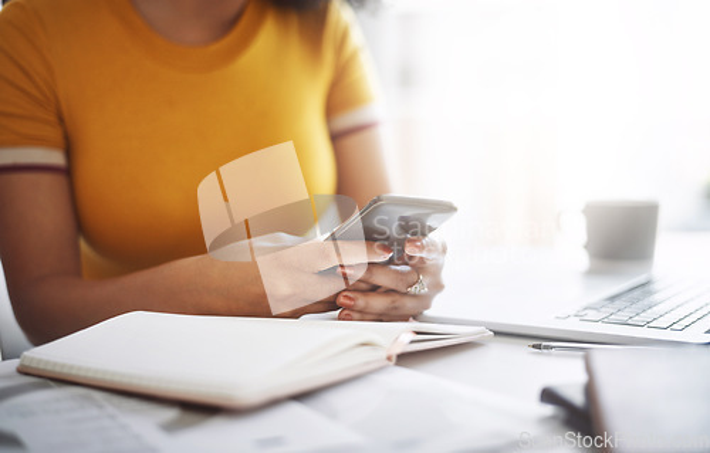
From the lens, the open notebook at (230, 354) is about 516 mm away.
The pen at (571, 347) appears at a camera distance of 590 mm.
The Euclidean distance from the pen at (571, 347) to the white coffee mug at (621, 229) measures 356 mm.
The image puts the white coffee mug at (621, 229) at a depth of 912 mm.
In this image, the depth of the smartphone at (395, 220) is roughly 647 mm.
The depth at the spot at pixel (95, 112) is 827 mm.
